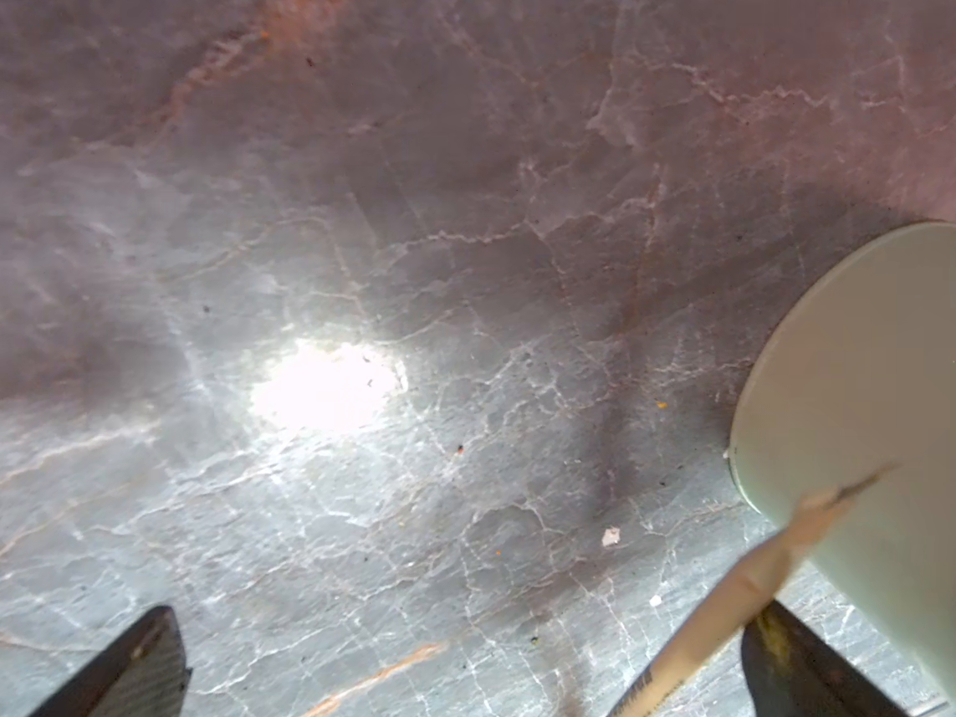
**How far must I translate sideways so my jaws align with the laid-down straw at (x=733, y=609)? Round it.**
Relative to the jaws, the side-to-side position of the laid-down straw at (x=733, y=609) is 5 cm right.

